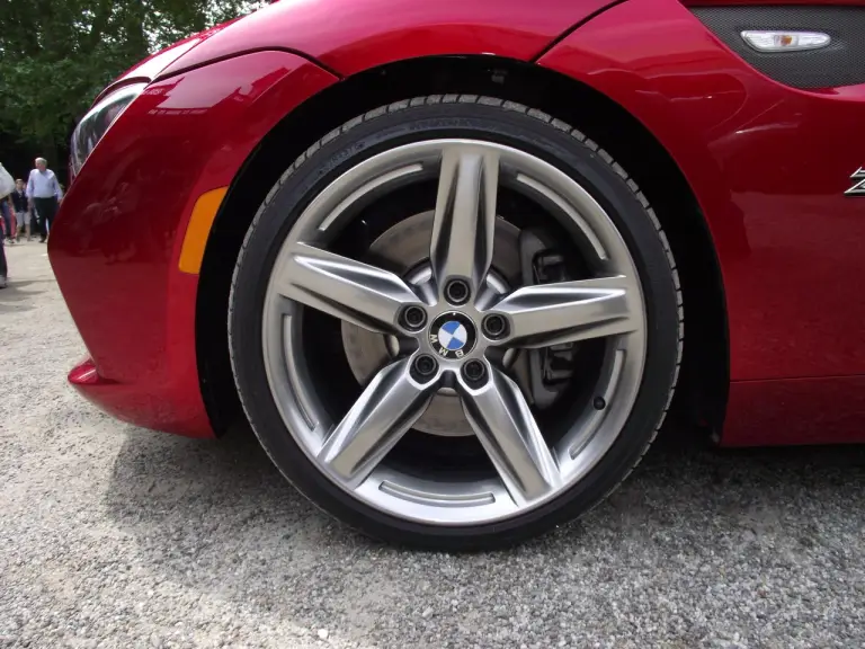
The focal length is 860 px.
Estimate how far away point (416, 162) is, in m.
1.17
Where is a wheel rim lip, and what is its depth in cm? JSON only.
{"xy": [386, 477], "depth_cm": 124.1}
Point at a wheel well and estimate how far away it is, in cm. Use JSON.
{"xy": [493, 83], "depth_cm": 122.6}
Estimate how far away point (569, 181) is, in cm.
115.1
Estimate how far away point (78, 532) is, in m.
1.28
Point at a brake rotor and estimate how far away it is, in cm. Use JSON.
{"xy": [412, 260], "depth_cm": 131.2}
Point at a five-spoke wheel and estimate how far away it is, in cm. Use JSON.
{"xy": [454, 325], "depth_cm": 120.0}
